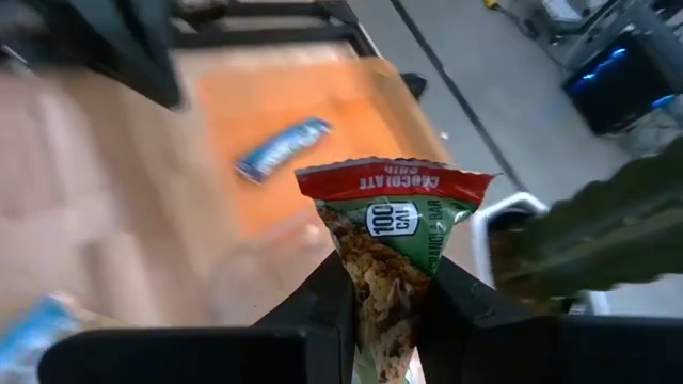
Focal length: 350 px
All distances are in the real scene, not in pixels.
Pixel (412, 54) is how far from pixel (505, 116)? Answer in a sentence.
From pixel (505, 116) to pixel (412, 54) it is 0.69m.
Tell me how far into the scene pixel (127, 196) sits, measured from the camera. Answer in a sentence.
The picture puts pixel (127, 196) at a depth of 0.34m.
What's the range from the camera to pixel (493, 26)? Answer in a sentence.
By my estimate, pixel (493, 26) is 2.63m from the camera.
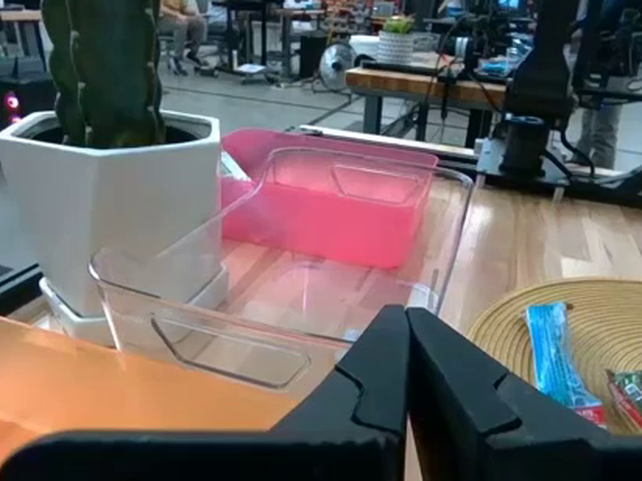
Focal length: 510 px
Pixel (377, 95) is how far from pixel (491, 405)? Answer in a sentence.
From pixel (491, 405) to pixel (377, 95) it is 1.55m.
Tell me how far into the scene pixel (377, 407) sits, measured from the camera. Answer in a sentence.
The picture puts pixel (377, 407) at a depth of 0.06m.
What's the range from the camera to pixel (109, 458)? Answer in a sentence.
By my estimate, pixel (109, 458) is 0.03m from the camera.
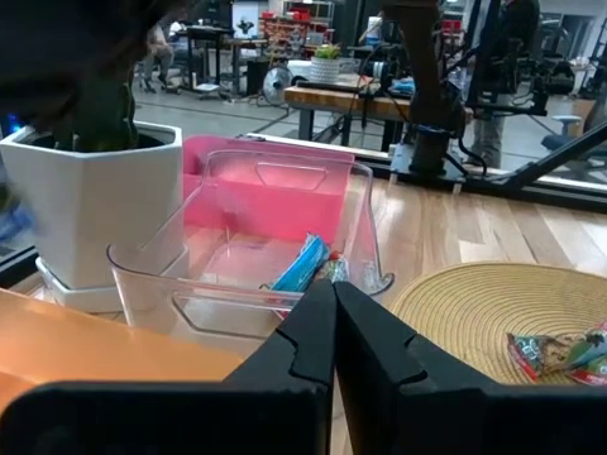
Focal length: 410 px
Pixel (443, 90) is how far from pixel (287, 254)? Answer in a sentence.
From pixel (287, 254) to pixel (443, 90) it is 0.37m.
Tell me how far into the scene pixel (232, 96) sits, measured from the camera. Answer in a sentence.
The picture puts pixel (232, 96) at a depth of 4.36m.
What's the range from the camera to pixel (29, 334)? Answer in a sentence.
By my estimate, pixel (29, 334) is 0.28m from the camera.
